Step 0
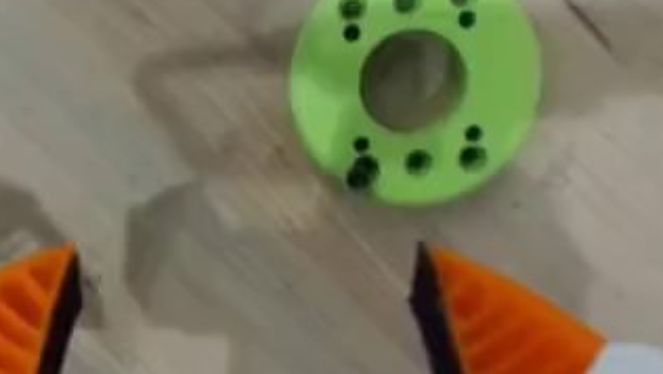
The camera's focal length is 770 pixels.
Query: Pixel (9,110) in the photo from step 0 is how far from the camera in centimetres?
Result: 30.3 cm
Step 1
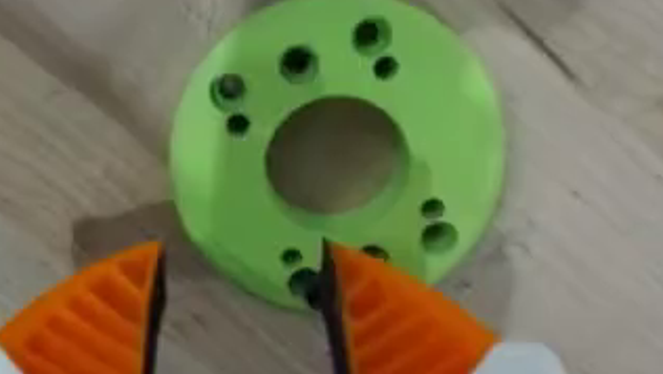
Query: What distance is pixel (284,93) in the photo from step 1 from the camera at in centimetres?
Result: 19.8 cm
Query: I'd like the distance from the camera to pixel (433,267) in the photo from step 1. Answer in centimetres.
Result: 22.2 cm
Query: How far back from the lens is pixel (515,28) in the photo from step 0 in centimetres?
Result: 28.2 cm
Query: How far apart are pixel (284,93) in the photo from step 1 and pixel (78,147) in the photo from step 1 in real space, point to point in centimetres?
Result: 6.4 cm
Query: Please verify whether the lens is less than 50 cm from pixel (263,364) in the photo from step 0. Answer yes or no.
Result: Yes
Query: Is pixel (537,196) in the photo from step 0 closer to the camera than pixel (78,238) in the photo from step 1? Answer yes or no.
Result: No
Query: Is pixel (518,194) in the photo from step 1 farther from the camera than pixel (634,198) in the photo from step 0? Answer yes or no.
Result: No
